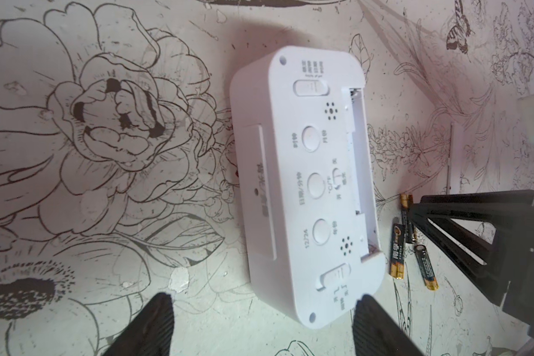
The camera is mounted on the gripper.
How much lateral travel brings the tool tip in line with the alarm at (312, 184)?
right 1.0 in
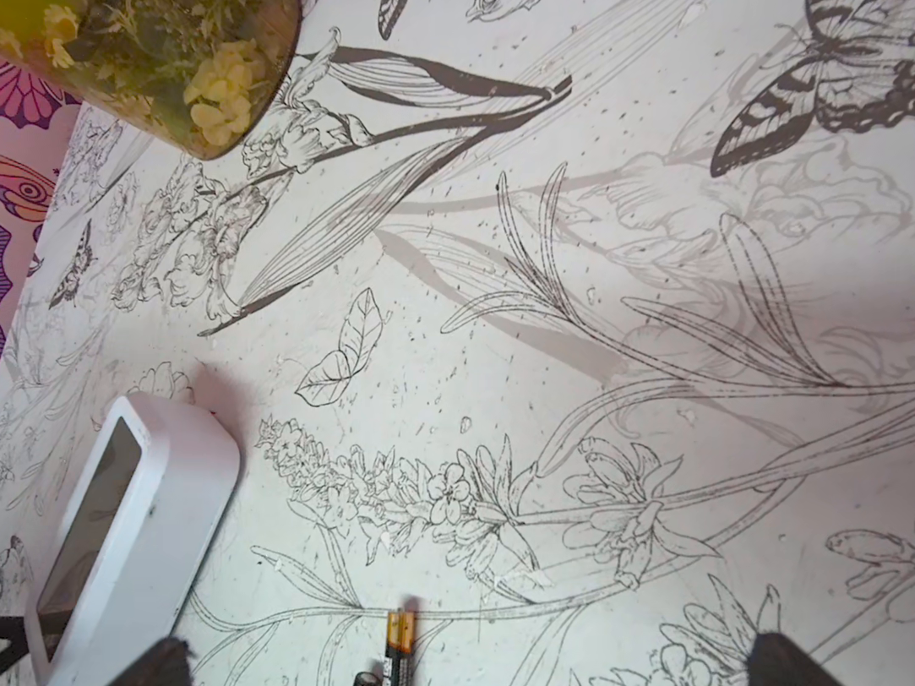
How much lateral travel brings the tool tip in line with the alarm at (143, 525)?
left 6.2 in
